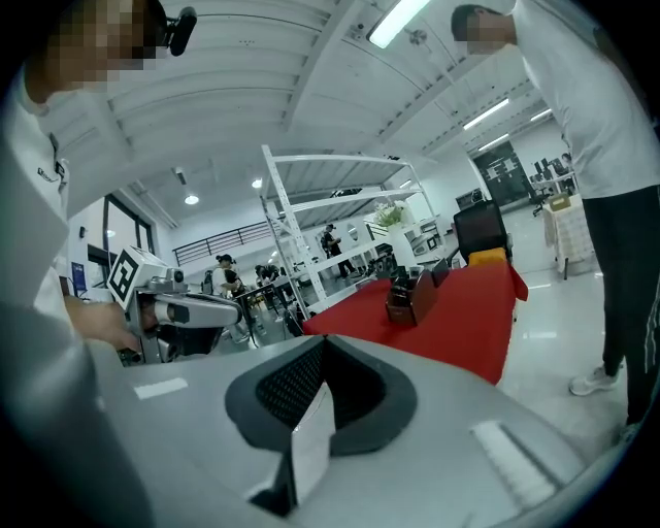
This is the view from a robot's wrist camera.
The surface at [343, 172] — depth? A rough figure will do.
1.6 m
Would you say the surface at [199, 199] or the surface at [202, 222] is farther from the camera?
the surface at [202, 222]
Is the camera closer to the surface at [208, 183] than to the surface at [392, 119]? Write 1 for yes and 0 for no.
0
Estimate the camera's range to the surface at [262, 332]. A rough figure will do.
2.3 m
